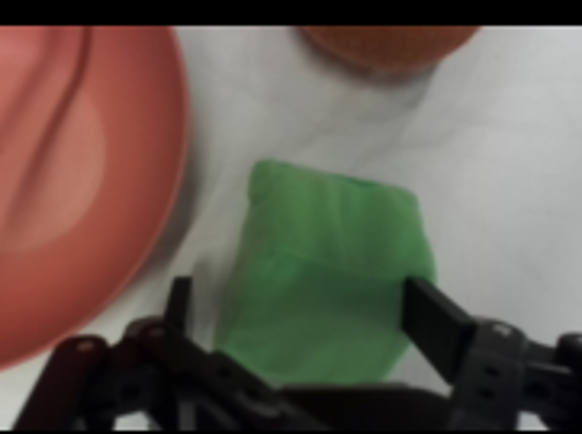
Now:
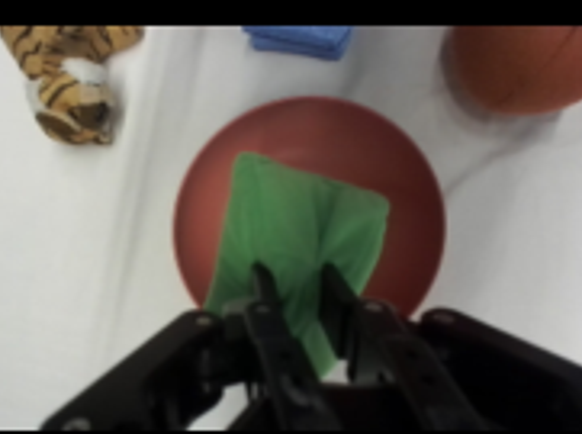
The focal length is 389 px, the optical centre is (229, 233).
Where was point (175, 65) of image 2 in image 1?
out of view
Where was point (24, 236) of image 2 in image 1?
out of view
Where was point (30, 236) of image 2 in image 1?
out of view
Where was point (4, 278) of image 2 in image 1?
out of view
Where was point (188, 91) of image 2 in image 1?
out of view
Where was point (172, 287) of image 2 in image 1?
out of view
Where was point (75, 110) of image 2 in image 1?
out of view
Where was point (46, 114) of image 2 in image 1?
out of view
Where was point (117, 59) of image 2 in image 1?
out of view
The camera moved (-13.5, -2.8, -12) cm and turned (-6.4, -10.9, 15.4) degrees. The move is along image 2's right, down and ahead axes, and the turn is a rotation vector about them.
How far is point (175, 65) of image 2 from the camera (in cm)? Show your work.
Same point in image 1: out of view, so can't triangulate
Estimated depth ≈ 31.2 cm
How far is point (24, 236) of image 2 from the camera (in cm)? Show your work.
Same point in image 1: out of view, so can't triangulate
Estimated depth ≈ 34.3 cm
